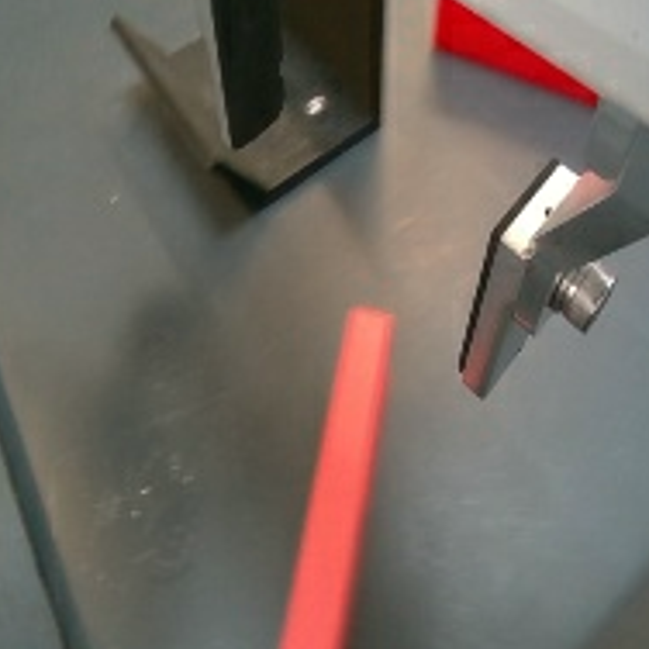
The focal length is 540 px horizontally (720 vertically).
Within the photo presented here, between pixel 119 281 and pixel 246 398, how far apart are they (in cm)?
8.6

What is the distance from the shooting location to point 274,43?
0.543 ft

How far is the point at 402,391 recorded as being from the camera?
23.1cm

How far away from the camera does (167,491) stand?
0.215m

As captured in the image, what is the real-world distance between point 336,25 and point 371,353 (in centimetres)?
16.8

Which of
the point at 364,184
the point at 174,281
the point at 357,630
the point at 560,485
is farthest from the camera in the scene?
the point at 364,184

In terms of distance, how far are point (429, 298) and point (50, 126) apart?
241 mm

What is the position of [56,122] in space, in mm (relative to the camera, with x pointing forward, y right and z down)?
(326, -162, -92)

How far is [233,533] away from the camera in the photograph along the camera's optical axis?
0.677 feet

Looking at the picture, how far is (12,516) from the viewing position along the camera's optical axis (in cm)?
20.0

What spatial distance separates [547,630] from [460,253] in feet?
0.437

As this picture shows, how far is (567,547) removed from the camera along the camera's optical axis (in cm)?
19.7

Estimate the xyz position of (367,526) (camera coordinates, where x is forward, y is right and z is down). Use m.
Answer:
(0.205, 0.017, 0.058)

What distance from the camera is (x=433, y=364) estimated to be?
237 millimetres

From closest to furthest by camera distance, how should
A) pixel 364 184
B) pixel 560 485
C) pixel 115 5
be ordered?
pixel 560 485, pixel 364 184, pixel 115 5

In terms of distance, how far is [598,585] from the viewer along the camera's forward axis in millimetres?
190

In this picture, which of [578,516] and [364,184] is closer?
[578,516]

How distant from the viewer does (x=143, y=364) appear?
0.244 meters

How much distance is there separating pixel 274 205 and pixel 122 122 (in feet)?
0.363

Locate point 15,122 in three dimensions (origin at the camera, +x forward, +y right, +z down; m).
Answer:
(0.328, -0.188, -0.092)

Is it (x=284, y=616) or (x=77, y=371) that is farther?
(x=77, y=371)

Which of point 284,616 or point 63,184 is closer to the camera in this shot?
point 284,616

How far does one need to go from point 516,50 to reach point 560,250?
253mm
